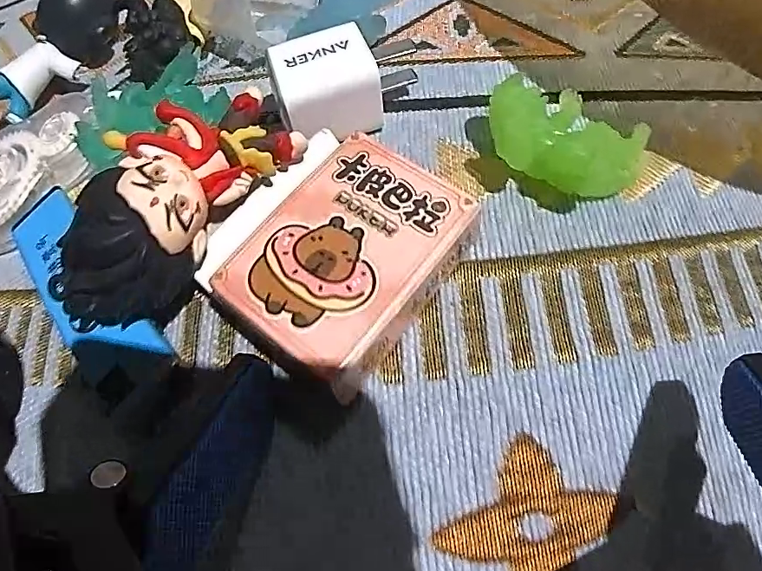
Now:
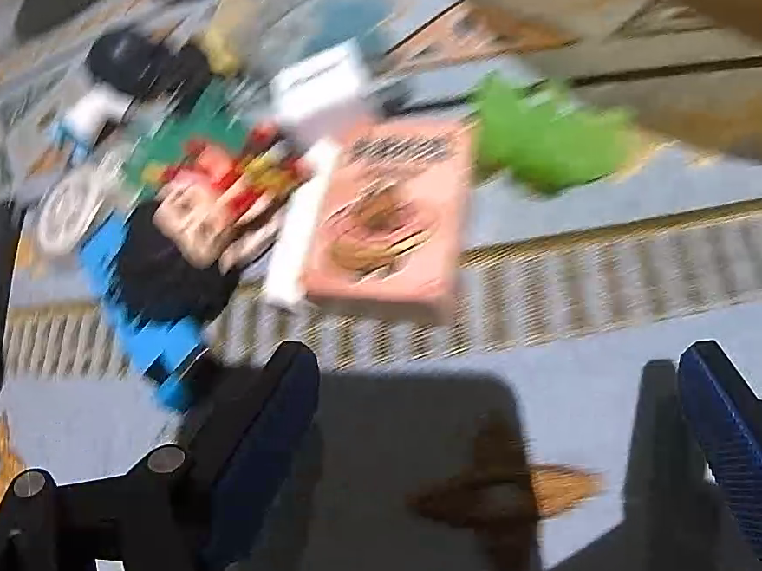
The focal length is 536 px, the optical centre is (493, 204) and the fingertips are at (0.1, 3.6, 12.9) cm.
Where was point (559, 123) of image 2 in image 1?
[577, 135]
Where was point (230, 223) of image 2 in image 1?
[205, 204]
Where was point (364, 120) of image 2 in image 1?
[369, 110]
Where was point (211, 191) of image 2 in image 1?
[183, 167]
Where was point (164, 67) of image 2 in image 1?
[129, 23]
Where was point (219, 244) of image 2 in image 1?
[193, 227]
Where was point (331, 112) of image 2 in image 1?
[336, 95]
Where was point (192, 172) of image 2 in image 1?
[160, 144]
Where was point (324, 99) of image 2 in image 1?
[330, 80]
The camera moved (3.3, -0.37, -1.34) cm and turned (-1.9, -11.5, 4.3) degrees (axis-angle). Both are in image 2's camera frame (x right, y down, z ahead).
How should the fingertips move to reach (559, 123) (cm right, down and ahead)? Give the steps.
Match in image 1: (577, 135)
Lens distortion: small
Without the rotation = (577, 135) rotated by (1.9, 11.5, -4.3) degrees = (686, 102)
Shift in x = 686 − 559 = 127 px
Pixels from centre = 686 − 493 = 193 px
Depth = (focal length × move right − pixels from centre × move ahead) / shift = (536 × 3.3 − 193 × (-1.34)) / 127 = (1768.8 − (-258.62)) / 127 = 2027.42 / 127 = 16.0 cm
Right of the camera = (x − centre x) × depth / focal length = (559 − 493) × 16.0 / 536 = 2.0 cm
Down from the camera = (y − centre y) × depth / focal length = (123 − 204) × 16.0 / 536 = -2.4 cm
From the fingertips = (right, down, depth) − fingertips = (2.0, -2.4, 16.0) − (0.1, 3.6, 12.9) = (1.9, -6.0, 3.1) cm
If I closed now, would that point be between the fingertips? no
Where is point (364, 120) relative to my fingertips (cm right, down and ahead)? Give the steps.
Match in image 1: (369, 110)
Lens distortion: small
Without the rotation = (369, 110) rotated by (1.9, 11.5, -4.3) degrees = (471, 100)
Shift in x = 471 − 364 = 107 px
Pixels from centre = 471 − 493 = -22 px
Depth = (focal length × move right − pixels from centre × move ahead) / shift = (536 × 3.3 − (-22) × (-1.34)) / 107 = (1768.8 − 29.48) / 107 = 1739.32 / 107 = 16.3 cm
Right of the camera = (x − centre x) × depth / focal length = (364 − 493) × 16.3 / 536 = -3.9 cm
Down from the camera = (y − centre y) × depth / focal length = (120 − 204) × 16.3 / 536 = -2.6 cm
From the fingertips = (right, down, depth) − fingertips = (-3.9, -2.6, 16.3) − (0.1, 3.6, 12.9) = (-4.0, -6.2, 3.4) cm
If I closed now, would that point be between the fingertips? no
